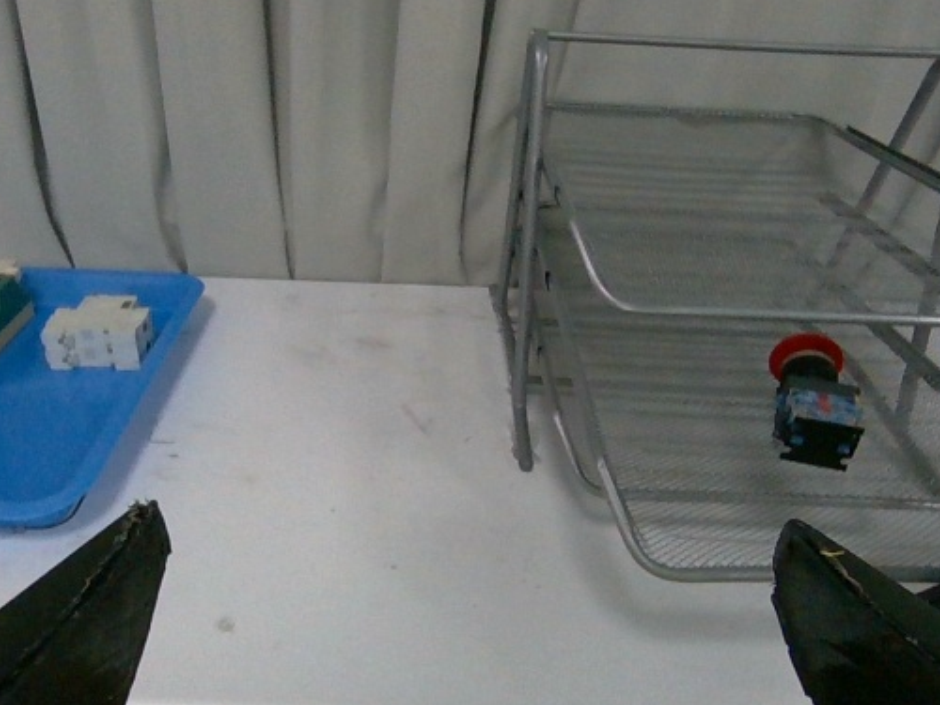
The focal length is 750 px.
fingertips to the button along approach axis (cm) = 23.5
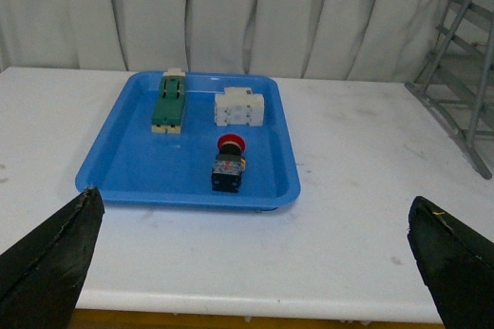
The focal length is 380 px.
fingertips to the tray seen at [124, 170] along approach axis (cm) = 32.1
